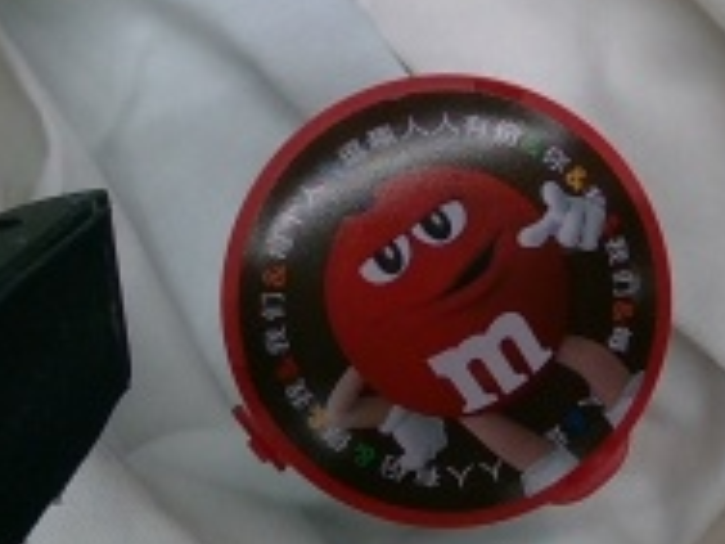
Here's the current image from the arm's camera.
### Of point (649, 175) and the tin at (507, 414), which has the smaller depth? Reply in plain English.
Point (649, 175) and the tin at (507, 414) differ in depth, and the closer of them is the tin at (507, 414).

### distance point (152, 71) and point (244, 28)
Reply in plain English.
A string stretched from point (152, 71) to point (244, 28) would measure 2.4 cm.

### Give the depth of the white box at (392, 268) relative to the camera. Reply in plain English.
This photo doesn't show any white box.

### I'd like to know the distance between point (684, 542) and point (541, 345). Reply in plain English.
Measured point to point, point (684, 542) and point (541, 345) are 7.9 cm apart.

